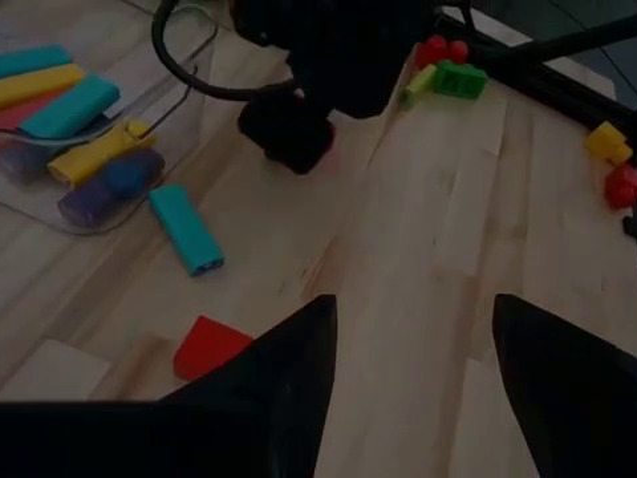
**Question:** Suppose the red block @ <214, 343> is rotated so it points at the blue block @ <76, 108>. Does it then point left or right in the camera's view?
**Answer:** left

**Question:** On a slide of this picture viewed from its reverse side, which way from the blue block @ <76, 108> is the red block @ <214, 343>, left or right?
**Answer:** left

